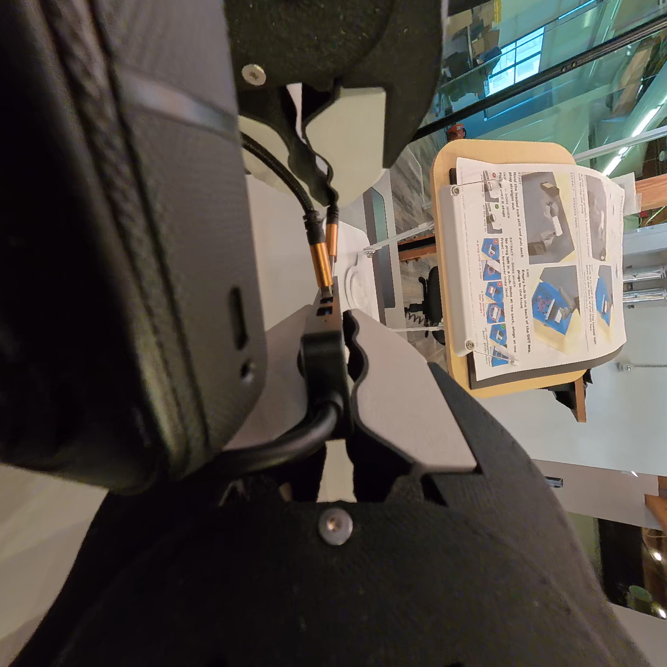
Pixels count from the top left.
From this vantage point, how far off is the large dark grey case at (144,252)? 1.2 in
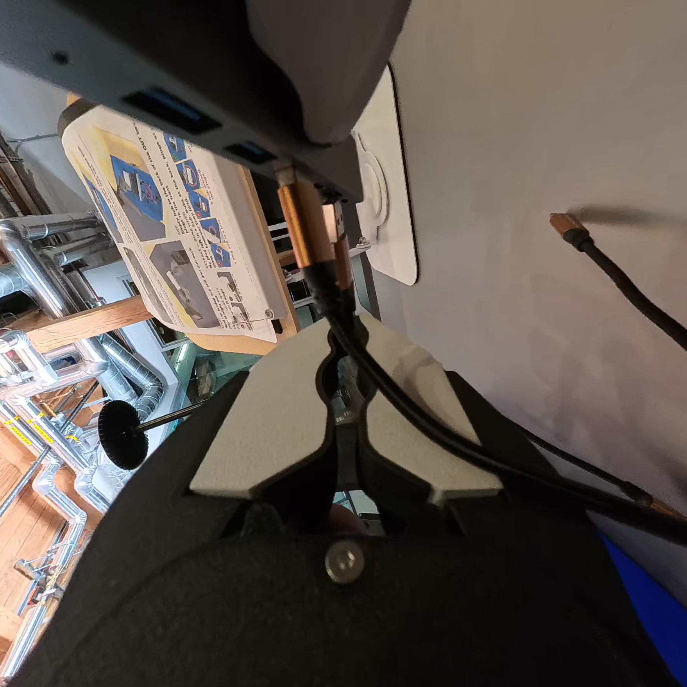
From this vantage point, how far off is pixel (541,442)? 10.0 in
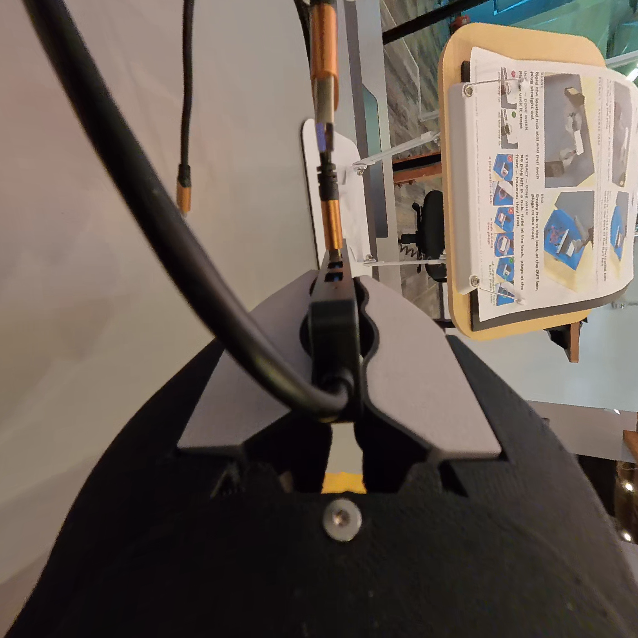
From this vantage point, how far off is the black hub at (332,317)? 2.7 in
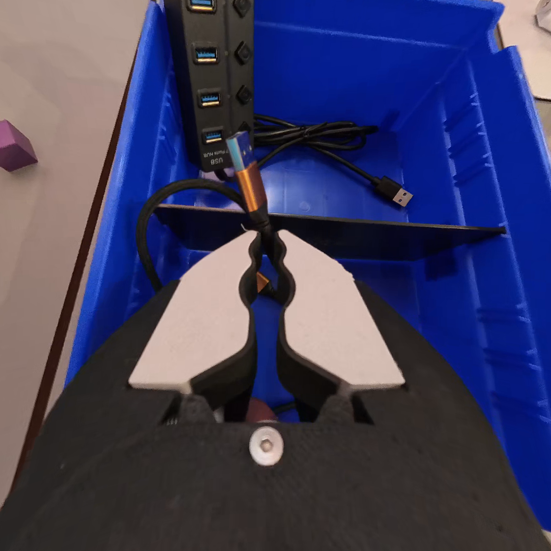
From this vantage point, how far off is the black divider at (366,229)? 6.2 in
